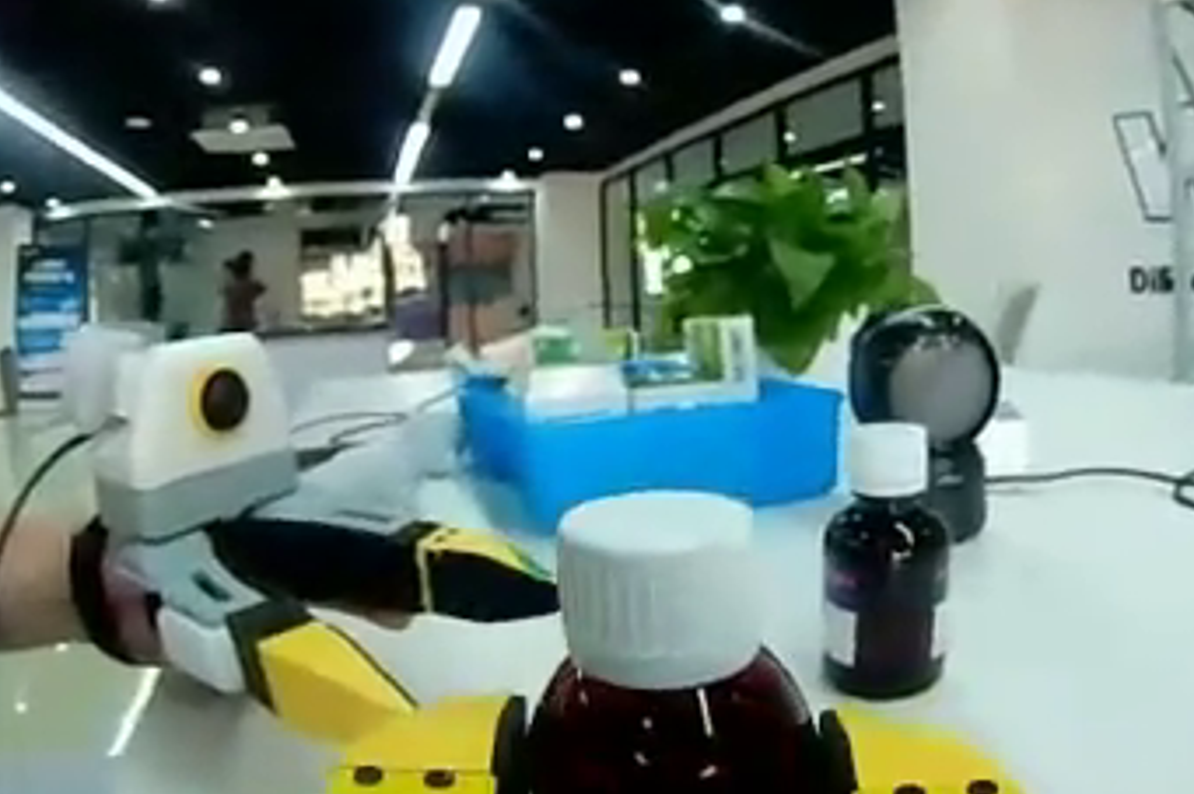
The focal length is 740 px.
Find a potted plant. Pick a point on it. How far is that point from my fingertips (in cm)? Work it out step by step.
Where the fingertips would meet: at (761, 655), depth ≈ 12.8 cm
Potted plant: at (789, 246), depth ≈ 77.1 cm
Ahead = object depth − fingertip depth = 77.1 − 12.8 = 64.3 cm
Right of the fingertips ≈ 8.3 cm
Down from the fingertips ≈ -16.7 cm
Distance = √(ahead² + right² + down²) = √(64.3² + 8.3² + (-16.7)²) = 66.9 cm
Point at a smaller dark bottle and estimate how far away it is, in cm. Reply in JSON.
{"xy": [884, 540], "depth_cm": 24.8}
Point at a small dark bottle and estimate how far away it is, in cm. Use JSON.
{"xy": [674, 743], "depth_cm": 8.9}
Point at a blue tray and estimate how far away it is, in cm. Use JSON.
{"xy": [765, 452], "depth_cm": 51.2}
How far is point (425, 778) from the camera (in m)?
0.078
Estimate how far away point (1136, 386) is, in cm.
90.2
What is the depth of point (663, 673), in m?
0.090
